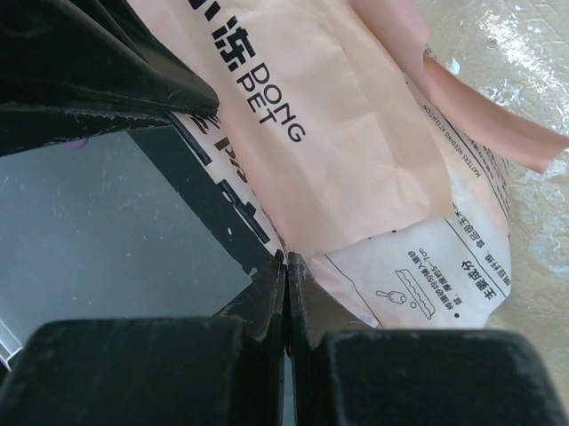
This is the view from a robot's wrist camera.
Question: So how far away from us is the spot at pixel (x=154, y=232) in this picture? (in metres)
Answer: It's about 0.333 m away.

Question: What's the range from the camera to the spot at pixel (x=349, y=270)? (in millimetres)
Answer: Close to 152 mm.

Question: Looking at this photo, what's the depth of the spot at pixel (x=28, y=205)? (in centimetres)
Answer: Around 39.0 cm.

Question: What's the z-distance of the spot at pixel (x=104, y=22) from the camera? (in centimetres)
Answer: 8.6 cm from the camera.

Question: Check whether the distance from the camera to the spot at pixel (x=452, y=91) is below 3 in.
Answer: No

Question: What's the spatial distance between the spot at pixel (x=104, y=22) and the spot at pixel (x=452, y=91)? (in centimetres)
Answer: Just about 10.9 cm.

